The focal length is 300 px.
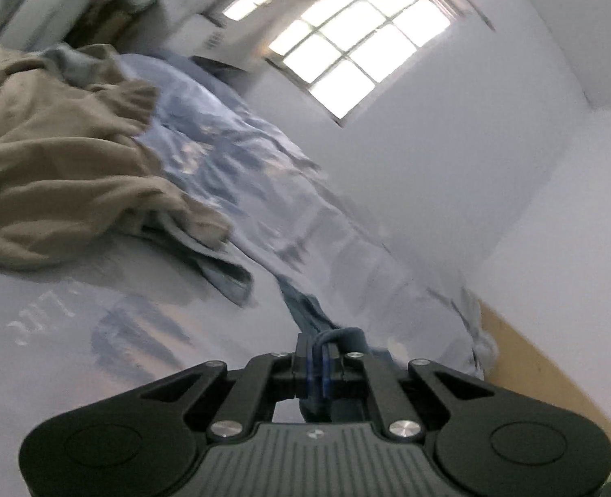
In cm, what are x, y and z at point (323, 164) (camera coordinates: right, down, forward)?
(8.1, -38.6, 136.3)

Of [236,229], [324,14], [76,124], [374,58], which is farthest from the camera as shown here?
[374,58]

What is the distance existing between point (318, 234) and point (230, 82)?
0.85 metres

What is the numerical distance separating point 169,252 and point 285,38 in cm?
133.2

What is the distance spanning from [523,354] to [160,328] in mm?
1350

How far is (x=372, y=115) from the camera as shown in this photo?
132.6 cm

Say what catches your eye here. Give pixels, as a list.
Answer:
- window (340, 42)

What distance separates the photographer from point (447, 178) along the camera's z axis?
1.46 metres

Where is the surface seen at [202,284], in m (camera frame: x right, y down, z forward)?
(-0.136, 0.046, 0.383)

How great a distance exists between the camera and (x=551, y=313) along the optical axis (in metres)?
1.02

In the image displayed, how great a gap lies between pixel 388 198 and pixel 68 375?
146.0 centimetres

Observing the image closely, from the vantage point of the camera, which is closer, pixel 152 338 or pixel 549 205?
pixel 152 338

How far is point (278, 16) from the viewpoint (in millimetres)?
1019

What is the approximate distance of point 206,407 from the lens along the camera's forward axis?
69 millimetres

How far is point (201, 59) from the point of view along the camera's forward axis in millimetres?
1064

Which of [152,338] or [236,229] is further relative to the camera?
[236,229]

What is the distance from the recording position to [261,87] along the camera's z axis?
1.23 m

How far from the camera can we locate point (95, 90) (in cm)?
28.6
